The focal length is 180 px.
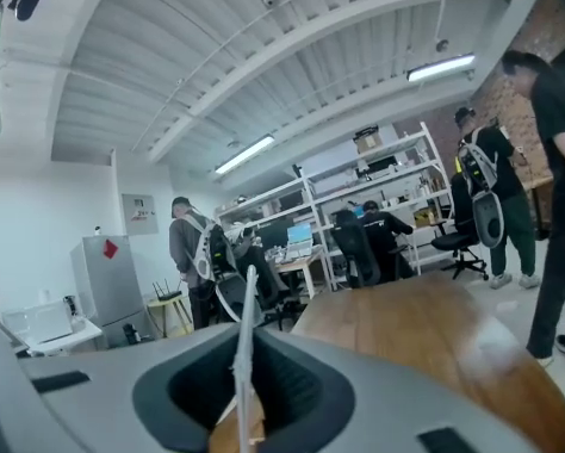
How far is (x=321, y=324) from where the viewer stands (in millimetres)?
571

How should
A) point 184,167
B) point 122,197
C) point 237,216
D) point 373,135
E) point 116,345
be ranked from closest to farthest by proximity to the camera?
point 116,345 < point 122,197 < point 373,135 < point 184,167 < point 237,216

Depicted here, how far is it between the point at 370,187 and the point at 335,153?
1977mm

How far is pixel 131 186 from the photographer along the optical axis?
1865 mm

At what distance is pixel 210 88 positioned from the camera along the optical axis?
1.665 meters

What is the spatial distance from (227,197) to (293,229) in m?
2.289

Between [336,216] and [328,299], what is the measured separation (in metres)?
1.051

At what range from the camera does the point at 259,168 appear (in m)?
3.627

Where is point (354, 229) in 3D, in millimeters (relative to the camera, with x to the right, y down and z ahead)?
(633, 25, 1565)

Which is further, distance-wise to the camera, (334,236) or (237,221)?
(237,221)

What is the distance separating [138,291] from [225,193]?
2960mm

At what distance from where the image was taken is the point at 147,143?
204.0cm

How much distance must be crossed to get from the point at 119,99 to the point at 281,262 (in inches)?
103.12

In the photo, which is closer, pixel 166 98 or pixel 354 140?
pixel 166 98

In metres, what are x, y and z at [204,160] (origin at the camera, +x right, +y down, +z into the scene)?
(-1.467, -1.296, 3.125)

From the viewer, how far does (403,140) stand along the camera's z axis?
2.208 meters

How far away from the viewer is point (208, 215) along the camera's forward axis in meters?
3.302

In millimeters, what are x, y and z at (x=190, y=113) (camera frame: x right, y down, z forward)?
(-1018, -1327, 1704)

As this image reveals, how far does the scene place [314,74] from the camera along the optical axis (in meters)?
1.951

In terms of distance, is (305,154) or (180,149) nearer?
(180,149)

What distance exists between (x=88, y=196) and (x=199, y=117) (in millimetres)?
1722

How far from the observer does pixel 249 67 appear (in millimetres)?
1452

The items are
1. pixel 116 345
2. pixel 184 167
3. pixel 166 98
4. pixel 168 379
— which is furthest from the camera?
pixel 184 167
